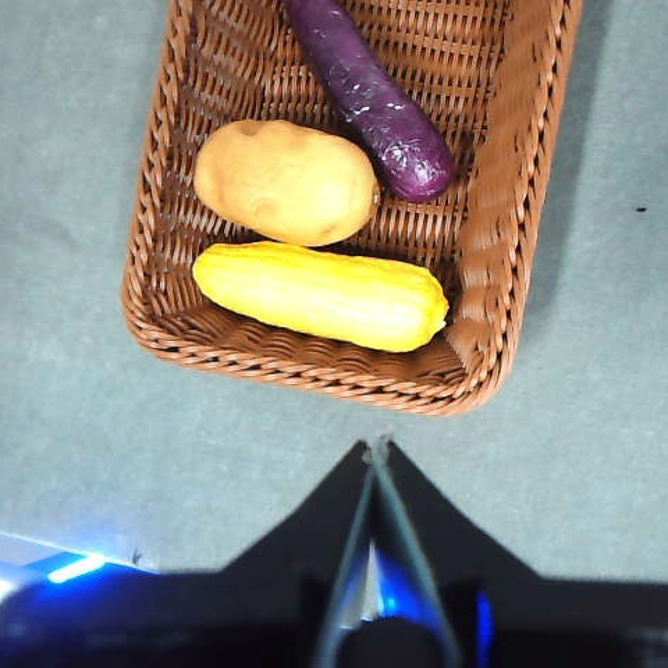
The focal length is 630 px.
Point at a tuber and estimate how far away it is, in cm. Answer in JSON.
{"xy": [285, 181], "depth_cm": 29.1}
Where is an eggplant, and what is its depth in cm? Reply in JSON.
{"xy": [370, 96], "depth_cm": 30.5}
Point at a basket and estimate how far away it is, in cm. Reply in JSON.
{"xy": [500, 230], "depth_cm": 29.8}
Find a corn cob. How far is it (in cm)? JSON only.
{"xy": [322, 295], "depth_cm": 30.6}
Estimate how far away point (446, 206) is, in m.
0.347
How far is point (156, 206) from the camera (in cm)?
30.7
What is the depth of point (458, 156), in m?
0.345
